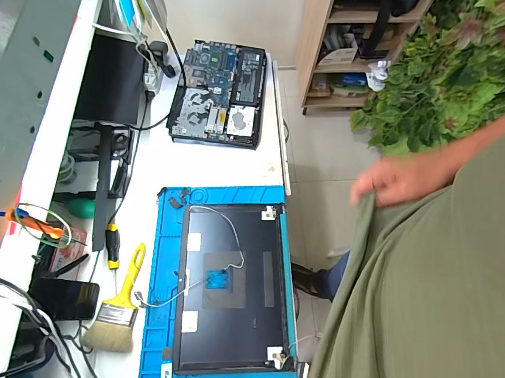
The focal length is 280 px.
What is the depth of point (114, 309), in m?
0.591
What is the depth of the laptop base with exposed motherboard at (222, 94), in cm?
84.4
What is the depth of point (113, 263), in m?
0.625
